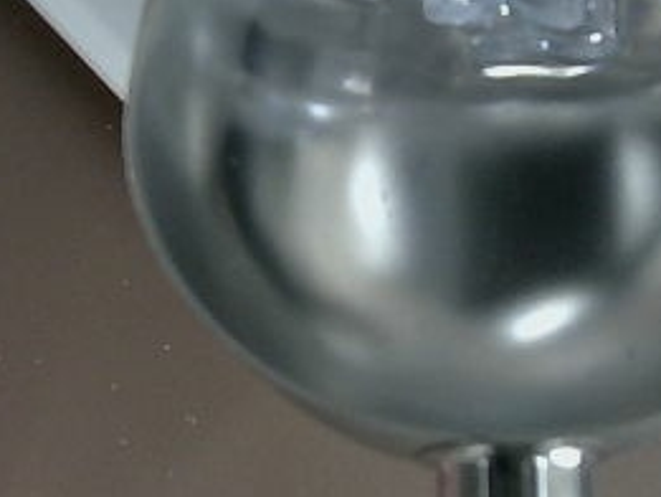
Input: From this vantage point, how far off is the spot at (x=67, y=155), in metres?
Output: about 0.298m
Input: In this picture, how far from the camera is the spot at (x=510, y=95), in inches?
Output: about 5.8in
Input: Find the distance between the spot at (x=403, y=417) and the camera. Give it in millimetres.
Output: about 131mm
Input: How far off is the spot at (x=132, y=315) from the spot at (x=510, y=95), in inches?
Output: about 6.7in
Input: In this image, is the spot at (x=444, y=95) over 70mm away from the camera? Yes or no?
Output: yes
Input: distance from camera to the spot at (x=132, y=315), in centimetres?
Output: about 29.7cm
